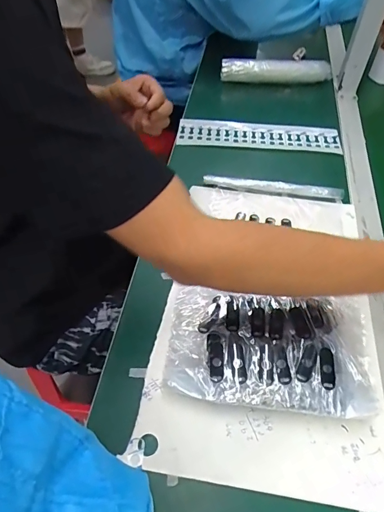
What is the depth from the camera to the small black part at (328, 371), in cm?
37.2
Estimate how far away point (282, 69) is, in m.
0.745
